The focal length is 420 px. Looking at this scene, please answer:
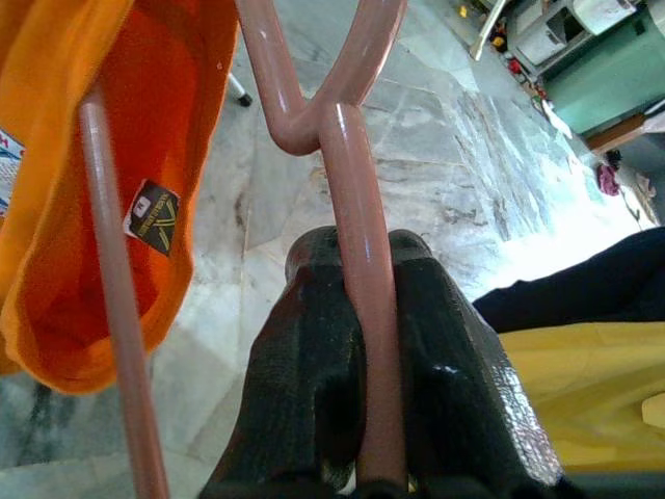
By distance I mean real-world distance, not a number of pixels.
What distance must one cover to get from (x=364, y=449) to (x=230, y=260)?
860 mm

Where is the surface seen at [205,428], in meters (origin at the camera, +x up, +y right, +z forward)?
(-0.332, -0.232, 0.767)

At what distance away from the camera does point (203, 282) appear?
847 mm

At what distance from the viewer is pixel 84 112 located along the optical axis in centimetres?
14.5

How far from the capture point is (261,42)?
0.09 m

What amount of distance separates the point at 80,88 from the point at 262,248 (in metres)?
0.81

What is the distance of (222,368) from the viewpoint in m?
0.82

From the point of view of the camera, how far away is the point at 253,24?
87mm

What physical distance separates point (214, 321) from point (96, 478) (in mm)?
308

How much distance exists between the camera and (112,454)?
67.8cm

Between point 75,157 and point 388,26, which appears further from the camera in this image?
point 75,157

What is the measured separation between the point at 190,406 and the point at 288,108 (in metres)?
0.80

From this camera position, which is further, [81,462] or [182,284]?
[81,462]

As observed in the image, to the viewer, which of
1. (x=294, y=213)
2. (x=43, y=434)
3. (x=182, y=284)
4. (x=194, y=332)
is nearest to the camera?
(x=182, y=284)

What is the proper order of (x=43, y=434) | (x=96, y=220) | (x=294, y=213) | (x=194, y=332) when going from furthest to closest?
(x=294, y=213) → (x=194, y=332) → (x=43, y=434) → (x=96, y=220)

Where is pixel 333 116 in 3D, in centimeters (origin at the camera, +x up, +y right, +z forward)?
(2.1, 0.0, 7.1)

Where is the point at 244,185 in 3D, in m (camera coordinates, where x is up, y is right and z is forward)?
(0.138, -0.202, 0.973)

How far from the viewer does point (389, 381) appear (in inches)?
2.52

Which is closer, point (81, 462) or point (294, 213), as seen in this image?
point (81, 462)

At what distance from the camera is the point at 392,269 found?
70mm

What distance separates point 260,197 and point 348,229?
37.00 inches

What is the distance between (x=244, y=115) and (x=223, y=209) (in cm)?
26.5

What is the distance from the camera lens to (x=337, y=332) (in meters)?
0.06
